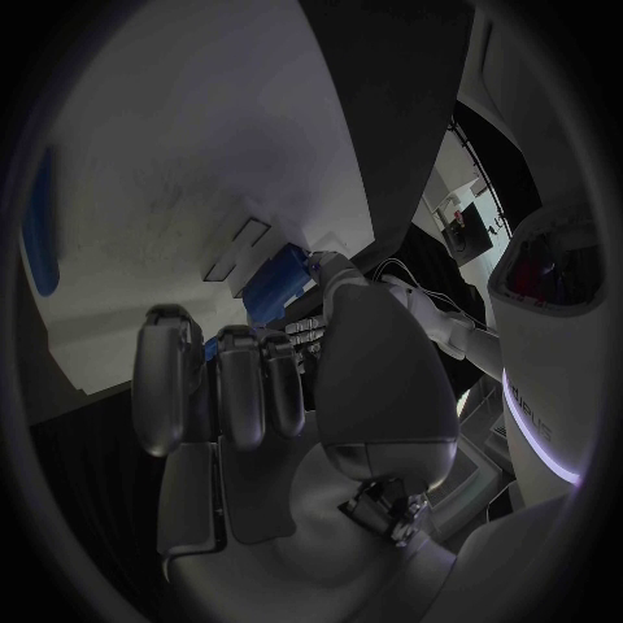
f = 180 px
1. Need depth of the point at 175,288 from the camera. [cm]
11.3 cm
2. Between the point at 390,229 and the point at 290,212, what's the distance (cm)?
26.3 cm
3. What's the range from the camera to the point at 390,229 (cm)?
30.4 cm
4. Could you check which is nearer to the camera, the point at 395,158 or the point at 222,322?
The point at 395,158
